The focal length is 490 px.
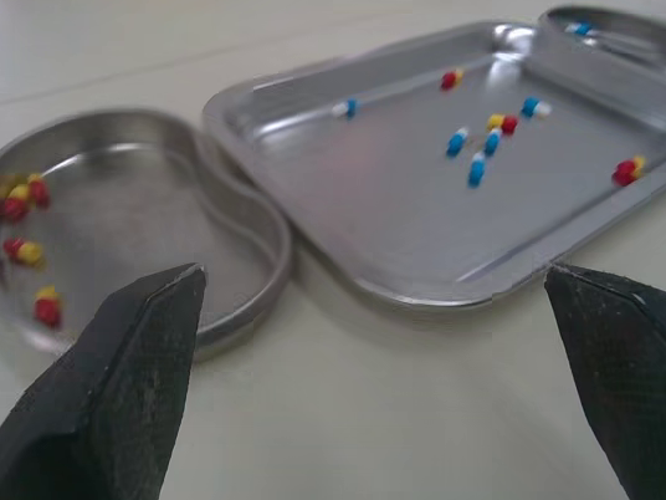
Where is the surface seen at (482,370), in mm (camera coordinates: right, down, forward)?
(56, 45, 185)

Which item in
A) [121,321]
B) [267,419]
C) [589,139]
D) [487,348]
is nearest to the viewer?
[121,321]

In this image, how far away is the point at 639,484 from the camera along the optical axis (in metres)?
0.07

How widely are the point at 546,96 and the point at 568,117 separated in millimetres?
30

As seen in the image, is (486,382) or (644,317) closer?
(644,317)

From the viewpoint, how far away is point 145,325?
0.07 meters

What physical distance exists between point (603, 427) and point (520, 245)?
0.522ft

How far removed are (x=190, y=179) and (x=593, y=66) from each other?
0.30 metres

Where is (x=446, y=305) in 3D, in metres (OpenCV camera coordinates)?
(0.040, 0.019, 0.174)

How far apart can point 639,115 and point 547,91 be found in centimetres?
6.4

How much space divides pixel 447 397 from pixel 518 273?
0.181ft

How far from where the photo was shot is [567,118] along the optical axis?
330 millimetres

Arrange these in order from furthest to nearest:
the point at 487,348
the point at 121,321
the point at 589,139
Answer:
the point at 589,139 → the point at 487,348 → the point at 121,321

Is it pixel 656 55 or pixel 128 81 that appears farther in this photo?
pixel 656 55

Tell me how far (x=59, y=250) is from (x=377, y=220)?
0.15 meters

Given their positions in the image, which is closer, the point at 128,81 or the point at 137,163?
the point at 137,163

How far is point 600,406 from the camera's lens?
0.275 feet

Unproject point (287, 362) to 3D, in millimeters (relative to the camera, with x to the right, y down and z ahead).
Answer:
(-16, 41, 179)

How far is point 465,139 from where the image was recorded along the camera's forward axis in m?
0.30

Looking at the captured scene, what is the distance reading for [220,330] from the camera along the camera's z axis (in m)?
0.16

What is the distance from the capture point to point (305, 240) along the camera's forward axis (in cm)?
20.8

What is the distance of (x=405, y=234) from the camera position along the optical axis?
23.5cm

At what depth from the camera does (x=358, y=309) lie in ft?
0.66
